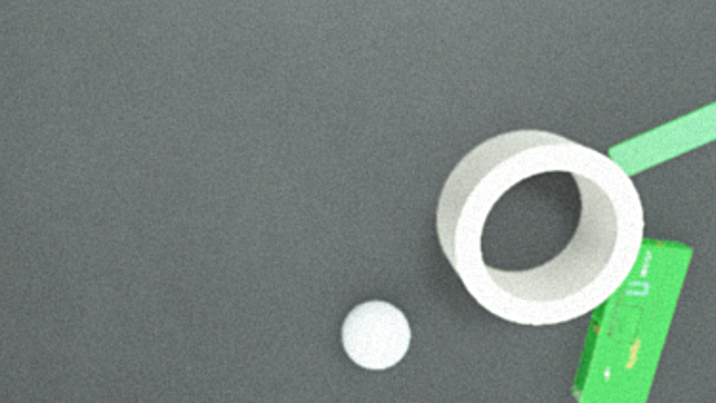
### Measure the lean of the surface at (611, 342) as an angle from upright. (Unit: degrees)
90

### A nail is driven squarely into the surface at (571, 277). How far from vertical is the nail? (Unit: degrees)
90

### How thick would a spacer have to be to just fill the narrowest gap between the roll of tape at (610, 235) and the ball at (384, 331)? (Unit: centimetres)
4.2

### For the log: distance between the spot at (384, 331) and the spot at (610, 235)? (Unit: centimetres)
13.6

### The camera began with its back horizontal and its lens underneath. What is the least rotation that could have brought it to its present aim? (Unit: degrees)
16

